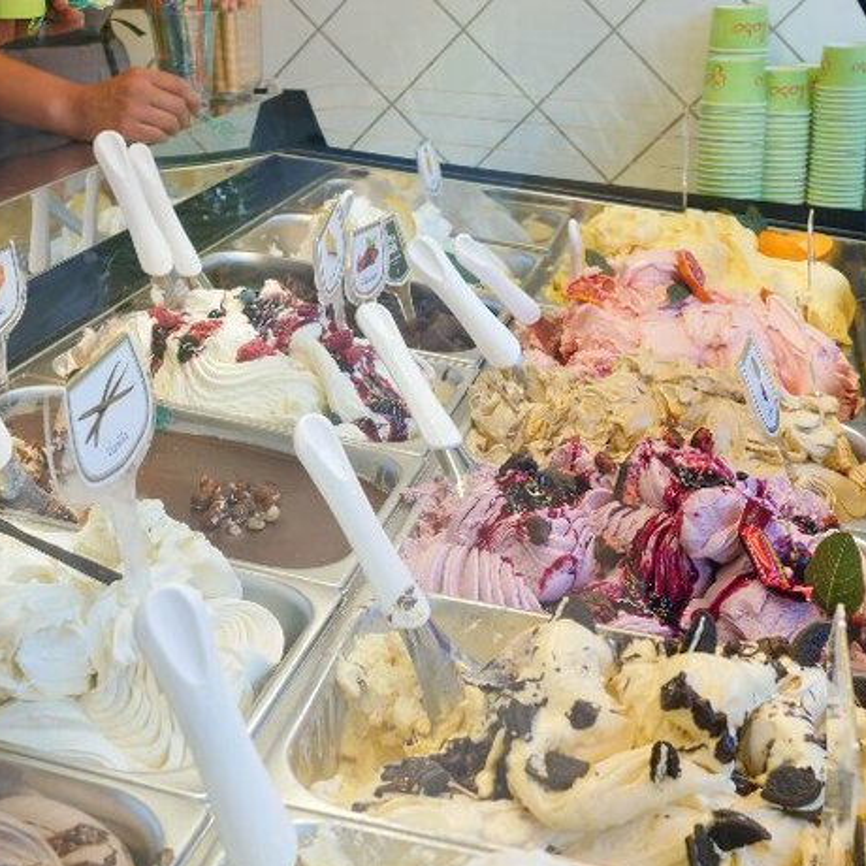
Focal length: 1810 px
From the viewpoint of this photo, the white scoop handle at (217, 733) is 0.66 m away.
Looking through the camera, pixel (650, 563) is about 1.05 m away.
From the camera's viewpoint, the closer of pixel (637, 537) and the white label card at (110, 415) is the white label card at (110, 415).
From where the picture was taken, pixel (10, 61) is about 1.52 m away.
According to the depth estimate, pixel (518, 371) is 1.30 m from the camera.
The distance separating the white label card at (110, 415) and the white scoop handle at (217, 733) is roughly 0.28 m.
